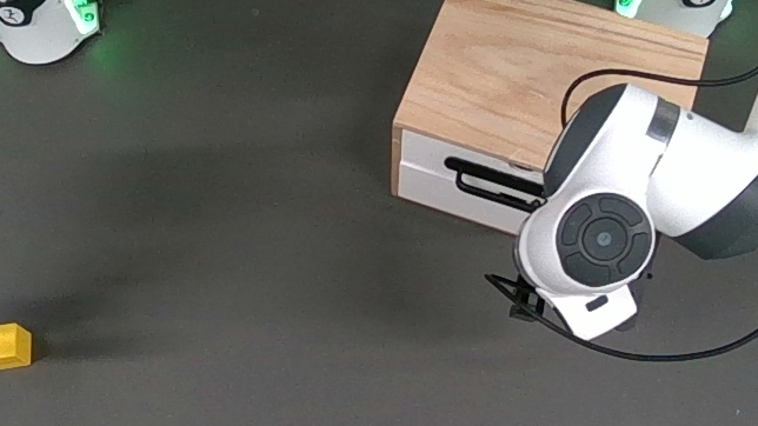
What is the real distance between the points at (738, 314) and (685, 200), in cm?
57.5
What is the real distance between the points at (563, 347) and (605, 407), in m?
0.097
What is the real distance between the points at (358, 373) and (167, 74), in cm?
58.5
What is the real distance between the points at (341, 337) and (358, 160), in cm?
28.2
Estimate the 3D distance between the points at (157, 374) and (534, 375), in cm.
52.4
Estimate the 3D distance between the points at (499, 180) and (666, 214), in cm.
39.3
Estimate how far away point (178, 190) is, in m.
1.172
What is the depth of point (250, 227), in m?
1.149
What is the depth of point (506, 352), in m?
1.067
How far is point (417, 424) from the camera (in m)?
1.040
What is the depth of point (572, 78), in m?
0.969
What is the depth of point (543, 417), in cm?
103.3
